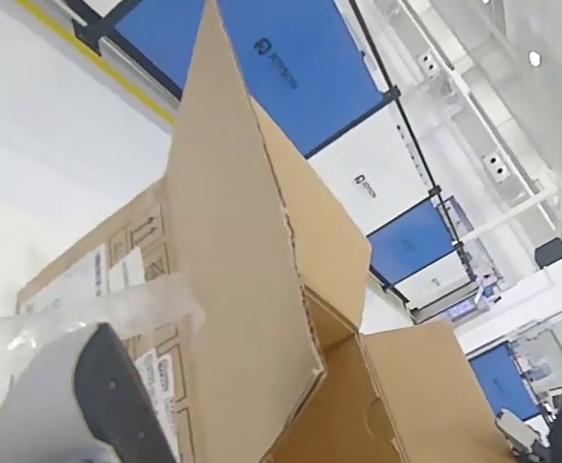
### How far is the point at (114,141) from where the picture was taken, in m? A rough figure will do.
Measured from the camera, the point at (114,141) is 2.1 m away.

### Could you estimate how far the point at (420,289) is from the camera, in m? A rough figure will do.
The camera sees the point at (420,289) at a depth of 5.7 m.

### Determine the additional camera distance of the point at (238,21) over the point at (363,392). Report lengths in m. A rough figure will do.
Along the viewing axis, the point at (238,21) lies beyond the point at (363,392) by 2.1 m.

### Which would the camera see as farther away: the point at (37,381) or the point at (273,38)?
Looking at the point at (37,381) and the point at (273,38), the one further back is the point at (273,38).

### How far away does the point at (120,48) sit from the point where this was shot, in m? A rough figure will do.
The camera sees the point at (120,48) at a depth of 2.5 m.

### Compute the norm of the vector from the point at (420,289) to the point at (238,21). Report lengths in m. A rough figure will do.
The direct distance between the point at (420,289) and the point at (238,21) works out to 4.1 m.

